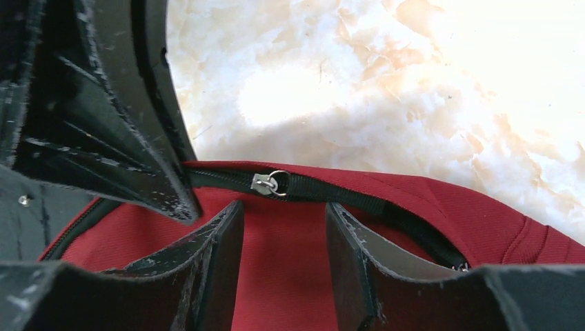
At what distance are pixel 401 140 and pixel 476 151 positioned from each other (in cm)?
4.7

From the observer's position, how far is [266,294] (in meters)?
0.160

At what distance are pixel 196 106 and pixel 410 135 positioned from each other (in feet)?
0.554

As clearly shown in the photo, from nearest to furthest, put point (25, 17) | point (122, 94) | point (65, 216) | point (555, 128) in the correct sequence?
point (25, 17) → point (122, 94) → point (555, 128) → point (65, 216)

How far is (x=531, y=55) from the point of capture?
19.5cm

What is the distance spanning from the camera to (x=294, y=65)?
232 millimetres

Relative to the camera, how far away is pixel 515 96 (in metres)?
0.193

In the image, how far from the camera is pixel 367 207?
5.41 inches

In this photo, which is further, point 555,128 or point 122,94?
point 555,128

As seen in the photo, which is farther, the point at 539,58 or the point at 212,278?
the point at 539,58

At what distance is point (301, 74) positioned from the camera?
23.0 centimetres

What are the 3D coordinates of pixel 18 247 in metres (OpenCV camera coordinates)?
(-0.242, 0.070, 0.260)

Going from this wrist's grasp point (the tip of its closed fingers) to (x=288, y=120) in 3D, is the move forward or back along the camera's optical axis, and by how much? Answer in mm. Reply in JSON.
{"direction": "forward", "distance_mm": 78}

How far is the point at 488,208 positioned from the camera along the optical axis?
0.504 feet

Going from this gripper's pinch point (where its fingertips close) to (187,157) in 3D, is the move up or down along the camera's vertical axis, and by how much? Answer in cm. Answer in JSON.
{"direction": "up", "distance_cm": 2.5}

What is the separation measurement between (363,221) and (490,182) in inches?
4.11

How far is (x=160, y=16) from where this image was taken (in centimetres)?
11.7

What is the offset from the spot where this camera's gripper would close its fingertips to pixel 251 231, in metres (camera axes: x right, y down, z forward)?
(-0.018, 0.014, 0.012)

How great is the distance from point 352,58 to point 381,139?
0.065 metres

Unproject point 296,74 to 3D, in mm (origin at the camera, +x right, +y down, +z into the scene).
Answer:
(3, -72, 231)

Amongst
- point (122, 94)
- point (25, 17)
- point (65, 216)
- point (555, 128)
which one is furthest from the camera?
point (65, 216)

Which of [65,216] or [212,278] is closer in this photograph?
[212,278]

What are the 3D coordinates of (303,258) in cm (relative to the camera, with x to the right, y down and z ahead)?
(0.6, 4.9, 16.1)

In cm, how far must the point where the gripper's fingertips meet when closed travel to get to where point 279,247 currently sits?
2.7

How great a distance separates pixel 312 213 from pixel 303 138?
80 millimetres

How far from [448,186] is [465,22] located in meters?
0.131

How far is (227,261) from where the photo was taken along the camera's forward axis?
0.106 meters
